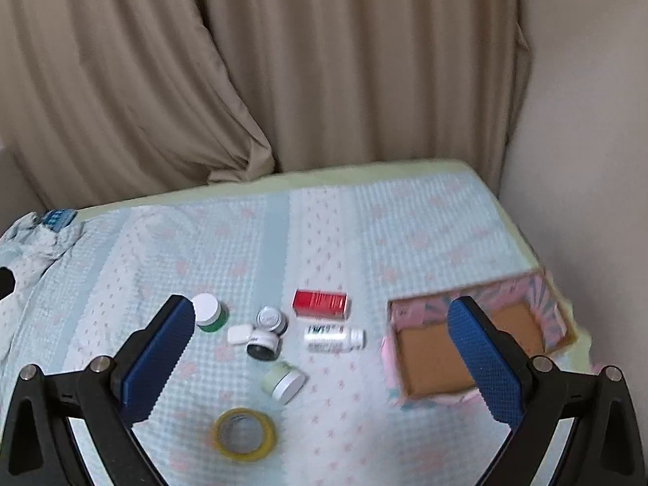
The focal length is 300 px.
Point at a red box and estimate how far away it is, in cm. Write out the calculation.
Position in the image: (320, 303)
Edges: (293, 302), (349, 307)
Span in the image = √((349 − 293)² + (307 − 302)²) = 56 px
Real span ≈ 11.8 cm
Depth = focal length × real span / span in the image = 300 × 11.8 / 56 = 63.2 cm
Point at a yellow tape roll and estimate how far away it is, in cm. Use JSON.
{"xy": [244, 433], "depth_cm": 43.7}
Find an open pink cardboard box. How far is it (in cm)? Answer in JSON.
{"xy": [422, 364], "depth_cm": 49.0}
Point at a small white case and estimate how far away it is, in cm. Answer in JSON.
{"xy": [240, 335], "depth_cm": 59.0}
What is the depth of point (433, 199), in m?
0.81
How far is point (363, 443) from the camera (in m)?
0.41
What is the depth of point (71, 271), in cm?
75.4
